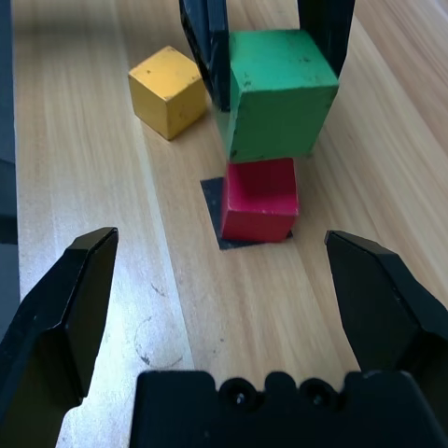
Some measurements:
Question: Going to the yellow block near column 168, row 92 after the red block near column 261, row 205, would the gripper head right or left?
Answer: Left.

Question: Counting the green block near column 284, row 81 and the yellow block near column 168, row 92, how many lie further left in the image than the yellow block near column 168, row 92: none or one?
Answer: None.

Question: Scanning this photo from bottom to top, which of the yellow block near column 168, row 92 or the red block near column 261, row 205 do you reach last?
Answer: The yellow block.

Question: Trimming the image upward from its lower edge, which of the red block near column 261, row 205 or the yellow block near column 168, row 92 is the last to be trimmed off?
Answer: The yellow block.

